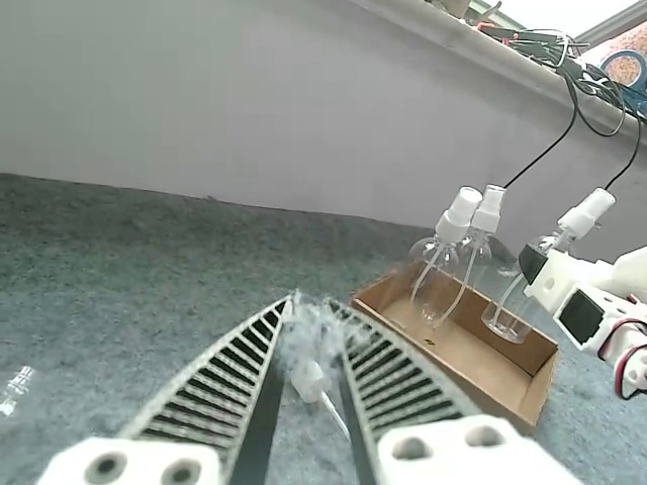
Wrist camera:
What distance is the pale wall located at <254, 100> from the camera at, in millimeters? 459
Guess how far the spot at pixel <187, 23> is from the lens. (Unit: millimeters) 396
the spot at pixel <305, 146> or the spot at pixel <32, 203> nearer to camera spot at pixel <32, 203>
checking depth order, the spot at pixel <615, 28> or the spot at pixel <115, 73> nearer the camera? spot at pixel <115, 73>
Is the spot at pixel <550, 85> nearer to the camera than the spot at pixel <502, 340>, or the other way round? spot at pixel <502, 340>
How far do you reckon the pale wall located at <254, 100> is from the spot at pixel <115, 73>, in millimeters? 127
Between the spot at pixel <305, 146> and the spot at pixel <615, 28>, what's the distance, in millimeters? 1416
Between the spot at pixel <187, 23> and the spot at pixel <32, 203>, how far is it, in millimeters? 200
